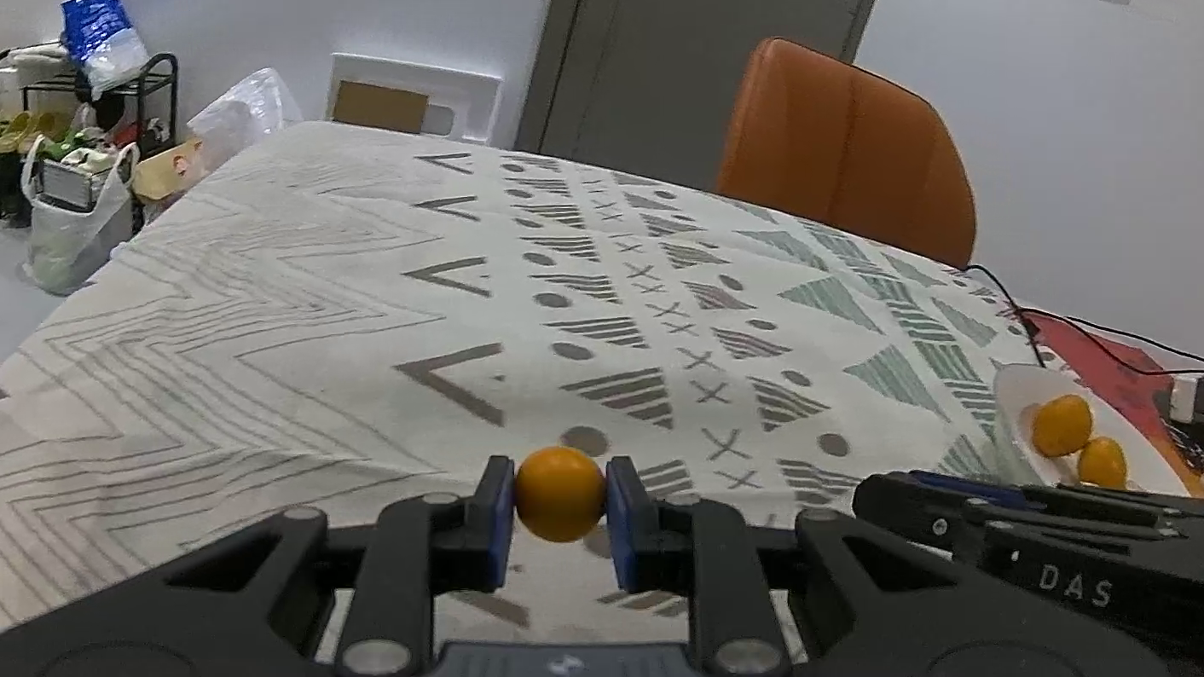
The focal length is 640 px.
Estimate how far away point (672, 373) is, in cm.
28.3
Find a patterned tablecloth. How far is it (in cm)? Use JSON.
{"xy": [366, 298], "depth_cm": 28.2}
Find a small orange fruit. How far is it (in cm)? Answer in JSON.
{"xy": [559, 492], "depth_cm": 13.1}
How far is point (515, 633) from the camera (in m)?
0.165
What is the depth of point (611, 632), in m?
0.174
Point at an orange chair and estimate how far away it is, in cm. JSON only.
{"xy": [848, 149], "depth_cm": 82.0}
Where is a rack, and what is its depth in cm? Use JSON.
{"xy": [173, 93], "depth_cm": 144.5}
